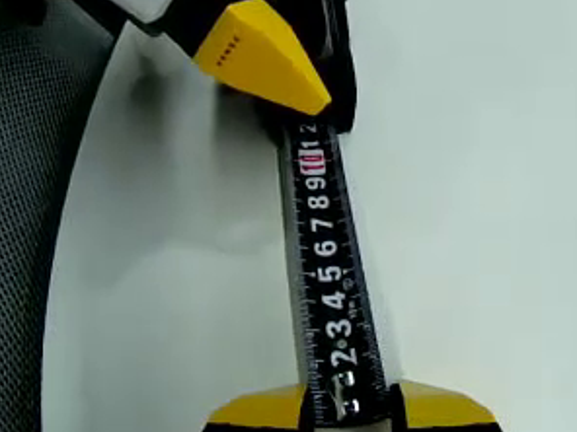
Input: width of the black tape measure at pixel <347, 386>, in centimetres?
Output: 2.3
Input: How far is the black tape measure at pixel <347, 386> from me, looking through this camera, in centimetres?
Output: 11.4
